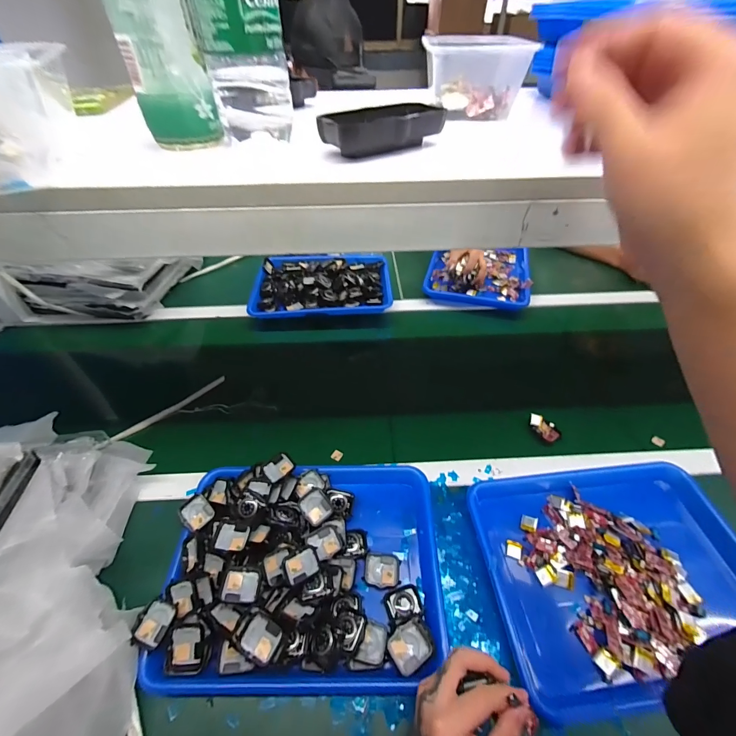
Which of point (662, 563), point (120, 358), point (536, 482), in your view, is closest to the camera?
point (662, 563)

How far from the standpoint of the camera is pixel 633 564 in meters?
0.428

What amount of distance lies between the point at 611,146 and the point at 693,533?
0.573m

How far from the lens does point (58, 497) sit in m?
0.416

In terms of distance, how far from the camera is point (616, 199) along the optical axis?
7.60 inches

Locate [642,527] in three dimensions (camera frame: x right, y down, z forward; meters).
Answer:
(0.370, 0.215, 0.470)

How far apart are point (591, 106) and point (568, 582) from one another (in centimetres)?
48.6

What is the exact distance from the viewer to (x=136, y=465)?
534mm

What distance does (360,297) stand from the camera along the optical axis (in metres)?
0.812

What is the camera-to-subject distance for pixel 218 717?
36.0cm

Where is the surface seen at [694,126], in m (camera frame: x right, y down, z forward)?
(0.152, -0.113, 0.163)

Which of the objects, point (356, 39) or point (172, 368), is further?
point (172, 368)

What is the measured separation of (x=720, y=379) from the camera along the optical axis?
8.77 inches

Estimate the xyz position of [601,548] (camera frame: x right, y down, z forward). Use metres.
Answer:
(0.297, 0.230, 0.444)

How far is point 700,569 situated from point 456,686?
1.380 feet

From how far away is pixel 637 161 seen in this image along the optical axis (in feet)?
0.591

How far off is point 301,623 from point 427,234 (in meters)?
0.425

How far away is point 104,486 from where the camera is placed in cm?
47.2

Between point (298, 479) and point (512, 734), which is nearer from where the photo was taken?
point (512, 734)

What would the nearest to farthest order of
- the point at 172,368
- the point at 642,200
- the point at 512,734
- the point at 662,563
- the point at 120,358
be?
the point at 642,200 < the point at 512,734 < the point at 662,563 < the point at 120,358 < the point at 172,368

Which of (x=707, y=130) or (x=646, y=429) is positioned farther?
(x=646, y=429)

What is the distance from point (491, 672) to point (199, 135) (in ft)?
1.776

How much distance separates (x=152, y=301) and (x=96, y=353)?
193mm
